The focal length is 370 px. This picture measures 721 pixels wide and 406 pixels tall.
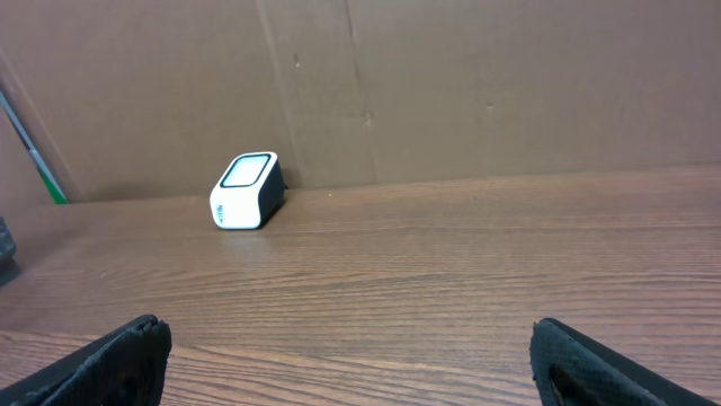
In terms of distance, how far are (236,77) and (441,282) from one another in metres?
0.496

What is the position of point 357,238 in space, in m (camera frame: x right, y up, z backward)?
(0.000, -0.051, -0.502)

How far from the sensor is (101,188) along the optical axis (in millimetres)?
853

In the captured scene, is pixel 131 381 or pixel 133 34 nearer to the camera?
pixel 131 381

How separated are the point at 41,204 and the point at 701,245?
125.7 cm

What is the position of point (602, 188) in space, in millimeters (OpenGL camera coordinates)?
(342, 17, -506)

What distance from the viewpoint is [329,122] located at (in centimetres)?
63.4

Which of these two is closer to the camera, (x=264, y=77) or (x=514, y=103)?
(x=514, y=103)

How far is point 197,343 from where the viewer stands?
37.1 centimetres

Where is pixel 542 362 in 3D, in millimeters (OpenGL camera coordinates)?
(46, -40, -91)

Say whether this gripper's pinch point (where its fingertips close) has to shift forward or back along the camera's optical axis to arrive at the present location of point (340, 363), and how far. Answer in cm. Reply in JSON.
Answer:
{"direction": "forward", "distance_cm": 22.3}

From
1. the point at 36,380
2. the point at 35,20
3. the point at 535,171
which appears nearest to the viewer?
the point at 36,380

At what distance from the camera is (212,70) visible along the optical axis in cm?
64.6

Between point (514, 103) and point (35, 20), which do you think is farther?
point (35, 20)

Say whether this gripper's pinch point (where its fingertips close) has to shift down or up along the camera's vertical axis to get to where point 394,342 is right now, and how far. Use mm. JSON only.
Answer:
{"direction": "down", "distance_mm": 92}

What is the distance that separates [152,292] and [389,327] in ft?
1.047

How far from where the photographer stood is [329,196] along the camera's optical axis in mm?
647

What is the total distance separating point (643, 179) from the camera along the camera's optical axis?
0.508 metres

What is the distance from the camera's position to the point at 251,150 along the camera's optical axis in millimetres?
701

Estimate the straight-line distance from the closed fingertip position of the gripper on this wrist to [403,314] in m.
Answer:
0.278

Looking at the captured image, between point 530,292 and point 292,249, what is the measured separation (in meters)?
0.301

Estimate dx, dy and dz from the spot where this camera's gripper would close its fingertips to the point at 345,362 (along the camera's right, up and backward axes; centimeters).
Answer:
(-1.0, -10.6, -22.4)

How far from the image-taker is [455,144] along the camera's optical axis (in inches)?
23.49

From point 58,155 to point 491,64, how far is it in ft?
3.106

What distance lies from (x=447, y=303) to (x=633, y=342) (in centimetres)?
15.0

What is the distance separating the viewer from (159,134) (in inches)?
29.15

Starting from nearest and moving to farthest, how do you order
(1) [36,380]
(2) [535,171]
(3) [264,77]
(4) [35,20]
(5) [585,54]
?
(1) [36,380] < (5) [585,54] < (2) [535,171] < (3) [264,77] < (4) [35,20]
